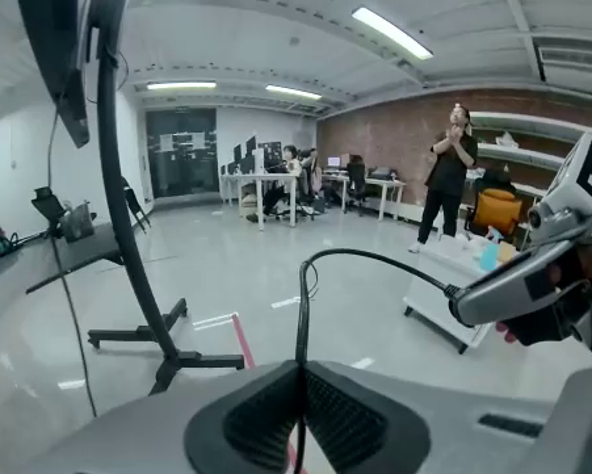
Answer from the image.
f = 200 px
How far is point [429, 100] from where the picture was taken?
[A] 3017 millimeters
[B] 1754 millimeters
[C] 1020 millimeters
[A] 3017 millimeters
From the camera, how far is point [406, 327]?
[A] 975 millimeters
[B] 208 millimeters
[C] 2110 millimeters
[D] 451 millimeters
[A] 975 millimeters
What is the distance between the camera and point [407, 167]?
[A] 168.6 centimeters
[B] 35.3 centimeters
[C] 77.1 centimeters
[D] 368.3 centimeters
[D] 368.3 centimeters
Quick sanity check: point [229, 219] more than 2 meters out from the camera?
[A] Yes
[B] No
[A] Yes
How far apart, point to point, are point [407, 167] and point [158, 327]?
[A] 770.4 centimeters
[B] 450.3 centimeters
[B] 450.3 centimeters
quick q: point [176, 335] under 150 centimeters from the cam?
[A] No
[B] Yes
[B] Yes
